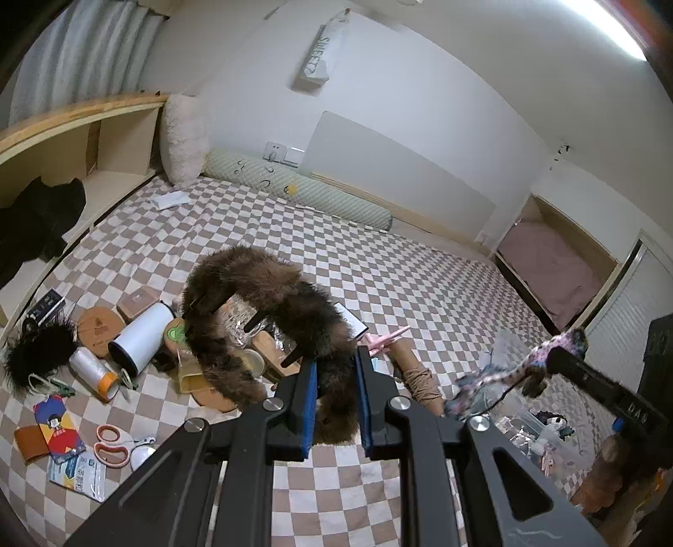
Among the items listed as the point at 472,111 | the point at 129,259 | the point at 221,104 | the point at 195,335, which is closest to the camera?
the point at 195,335

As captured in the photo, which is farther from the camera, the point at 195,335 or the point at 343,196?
the point at 343,196

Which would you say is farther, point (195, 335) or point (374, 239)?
point (374, 239)

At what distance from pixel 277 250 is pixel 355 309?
28.7 cm

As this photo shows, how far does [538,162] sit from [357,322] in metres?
1.668

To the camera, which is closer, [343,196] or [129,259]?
[129,259]

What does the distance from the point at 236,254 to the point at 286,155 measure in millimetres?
1099

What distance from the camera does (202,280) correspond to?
120mm

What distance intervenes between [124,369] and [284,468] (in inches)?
11.14

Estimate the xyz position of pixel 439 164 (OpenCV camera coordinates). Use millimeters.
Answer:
(545, -641, 1148)

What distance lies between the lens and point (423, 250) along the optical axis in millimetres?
1207

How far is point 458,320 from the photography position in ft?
2.784

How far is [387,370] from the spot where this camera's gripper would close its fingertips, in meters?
0.461

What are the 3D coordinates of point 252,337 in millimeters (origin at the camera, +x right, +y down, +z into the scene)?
(-137, 82, 414)

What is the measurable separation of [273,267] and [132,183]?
33.95 inches

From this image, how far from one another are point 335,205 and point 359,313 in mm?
599

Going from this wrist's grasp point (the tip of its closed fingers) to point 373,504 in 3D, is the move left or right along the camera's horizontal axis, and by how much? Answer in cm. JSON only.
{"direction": "right", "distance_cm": 6.2}

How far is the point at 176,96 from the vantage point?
1.750 ft

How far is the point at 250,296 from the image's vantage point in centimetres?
10.8

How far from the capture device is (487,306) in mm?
1041

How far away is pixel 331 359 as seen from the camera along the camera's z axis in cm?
10.7

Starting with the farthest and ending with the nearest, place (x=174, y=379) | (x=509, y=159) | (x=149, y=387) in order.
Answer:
1. (x=509, y=159)
2. (x=174, y=379)
3. (x=149, y=387)

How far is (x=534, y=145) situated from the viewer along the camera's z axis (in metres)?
1.062

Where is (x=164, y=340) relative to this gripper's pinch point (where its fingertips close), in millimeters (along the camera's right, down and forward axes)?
(-259, 43, 198)

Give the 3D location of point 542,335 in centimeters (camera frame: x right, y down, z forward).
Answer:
(112.3, 25.1, 104.2)

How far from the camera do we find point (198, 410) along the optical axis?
1.031 feet

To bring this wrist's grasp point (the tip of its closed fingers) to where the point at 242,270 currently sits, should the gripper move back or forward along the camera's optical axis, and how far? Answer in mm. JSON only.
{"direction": "back", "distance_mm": 19}
